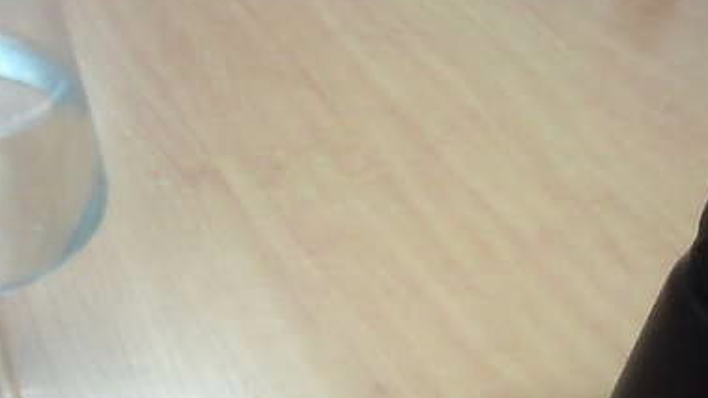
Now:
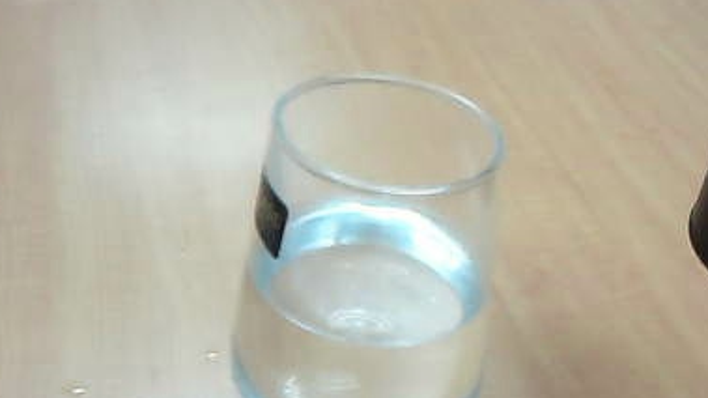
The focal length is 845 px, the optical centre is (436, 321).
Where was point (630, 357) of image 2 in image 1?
[365, 234]
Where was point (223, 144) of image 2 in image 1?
out of view
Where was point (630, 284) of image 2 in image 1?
[366, 170]
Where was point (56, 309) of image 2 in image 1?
out of view
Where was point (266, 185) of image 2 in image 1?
out of view
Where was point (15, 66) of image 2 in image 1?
out of view
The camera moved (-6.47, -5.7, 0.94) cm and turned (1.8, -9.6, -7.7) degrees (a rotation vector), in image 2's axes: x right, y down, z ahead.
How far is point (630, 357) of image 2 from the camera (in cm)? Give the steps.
Same point in image 1: (365, 234)
Lens distortion: small
Without the rotation = (365, 234) rotated by (-1.8, 9.6, 7.7) degrees = (517, 261)
Parallax in x = 517 - 630 = -113 px
Pixels from centre = 517 - 436 = 81 px
Depth = (focal length * move right - pixels from centre * move ahead) / parallax = (845 * (-6.47) - 81 * 0.94) / (-113) = (-5467.15 - 76.14) / (-113) = -5543.29 / (-113) = 49.1 cm
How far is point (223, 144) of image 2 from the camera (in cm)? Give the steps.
Same point in image 1: out of view, so can't triangulate
Depth by eye ~ 58.8 cm
